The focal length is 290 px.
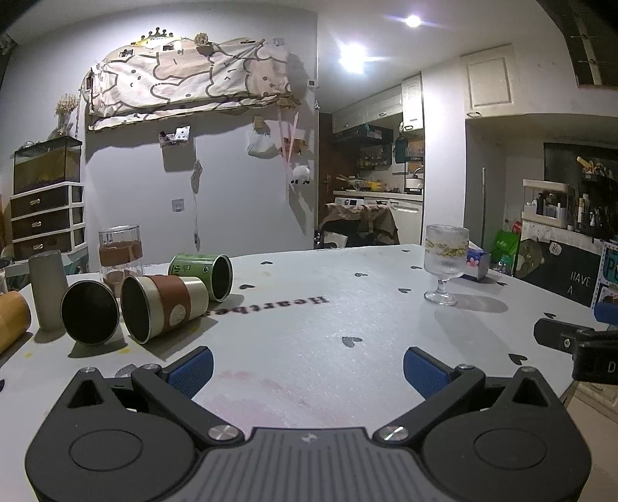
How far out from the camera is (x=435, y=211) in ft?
6.422

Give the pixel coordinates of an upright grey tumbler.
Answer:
[48,289]

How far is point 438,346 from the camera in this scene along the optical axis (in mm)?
309

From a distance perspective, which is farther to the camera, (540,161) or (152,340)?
(540,161)

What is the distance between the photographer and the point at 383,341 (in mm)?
328

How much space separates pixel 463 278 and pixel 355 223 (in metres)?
0.944

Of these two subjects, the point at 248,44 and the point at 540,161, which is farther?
the point at 540,161

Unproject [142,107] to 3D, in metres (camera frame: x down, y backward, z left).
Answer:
(-0.757, -0.927, 0.717)

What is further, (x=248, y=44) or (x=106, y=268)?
(x=248, y=44)

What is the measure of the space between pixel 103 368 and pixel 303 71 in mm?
1472

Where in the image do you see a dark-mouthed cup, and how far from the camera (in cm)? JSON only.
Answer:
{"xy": [90, 317], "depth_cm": 28.7}

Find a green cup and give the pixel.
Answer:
(201, 275)

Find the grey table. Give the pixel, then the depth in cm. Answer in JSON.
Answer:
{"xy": [328, 316], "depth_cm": 39.6}

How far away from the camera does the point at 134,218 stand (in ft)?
3.626

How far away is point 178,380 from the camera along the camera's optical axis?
105 mm

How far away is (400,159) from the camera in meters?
2.843

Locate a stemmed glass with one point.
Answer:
[445,262]

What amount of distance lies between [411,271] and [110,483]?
640 millimetres

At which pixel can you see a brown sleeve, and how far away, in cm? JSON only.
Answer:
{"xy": [166, 306], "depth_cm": 30.3}

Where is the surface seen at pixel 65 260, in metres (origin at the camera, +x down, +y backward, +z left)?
(-0.082, -0.808, 0.924)

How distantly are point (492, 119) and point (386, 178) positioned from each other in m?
1.862

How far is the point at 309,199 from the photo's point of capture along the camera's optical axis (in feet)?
4.517

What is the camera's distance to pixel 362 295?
0.473 m
